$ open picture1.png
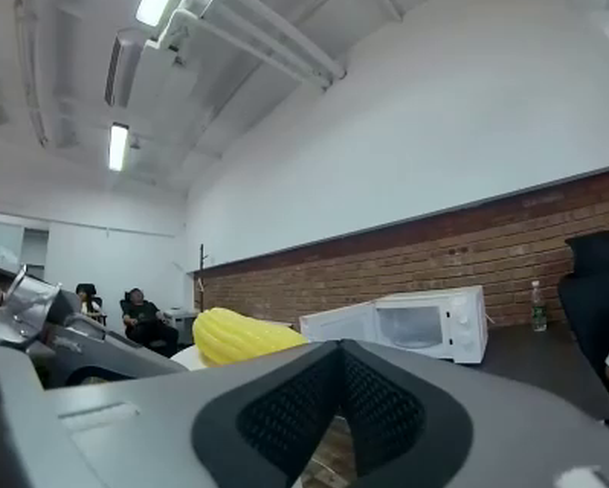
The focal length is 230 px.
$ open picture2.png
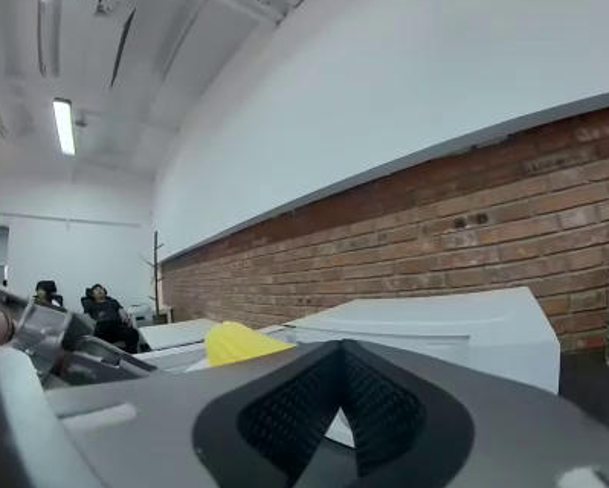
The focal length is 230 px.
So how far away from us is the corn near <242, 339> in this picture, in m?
0.20 meters

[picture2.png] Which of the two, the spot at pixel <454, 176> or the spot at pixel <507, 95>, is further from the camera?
the spot at pixel <454, 176>

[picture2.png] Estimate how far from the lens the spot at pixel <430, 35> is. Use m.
0.52 meters

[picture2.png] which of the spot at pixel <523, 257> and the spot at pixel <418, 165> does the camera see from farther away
the spot at pixel <418, 165>

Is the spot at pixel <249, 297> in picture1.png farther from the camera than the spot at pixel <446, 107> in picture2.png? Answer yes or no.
yes

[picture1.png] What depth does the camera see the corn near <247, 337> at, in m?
0.19 meters

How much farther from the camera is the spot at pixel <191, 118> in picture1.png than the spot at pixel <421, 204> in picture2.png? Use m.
2.00 meters

